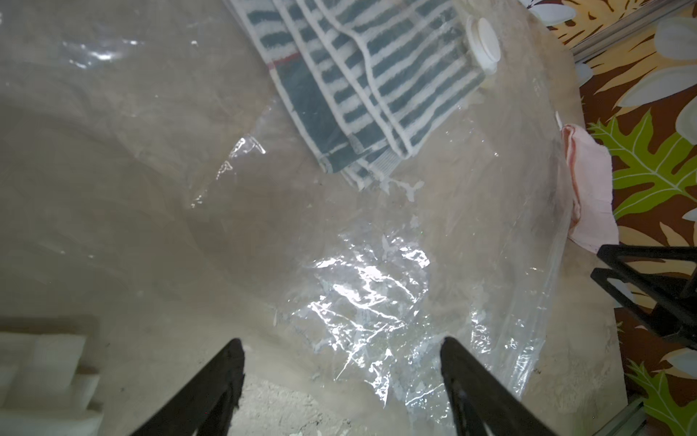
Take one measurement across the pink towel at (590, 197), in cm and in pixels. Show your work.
Real span ≈ 20.3 cm
Edges: (586, 131), (594, 252)
Span in pixels = √((594 - 586)² + (252 - 131)²) = 121 px
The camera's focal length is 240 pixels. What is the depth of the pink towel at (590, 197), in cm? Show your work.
Depth = focal length × real span / span in pixels = 240 × 20.3 / 121 = 40.3 cm
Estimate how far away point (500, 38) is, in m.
0.405
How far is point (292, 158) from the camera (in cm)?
19.3
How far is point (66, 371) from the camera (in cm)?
11.0
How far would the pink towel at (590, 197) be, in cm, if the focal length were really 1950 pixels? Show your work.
Depth = focal length × real span / span in pixels = 1950 × 20.3 / 121 = 327.1 cm
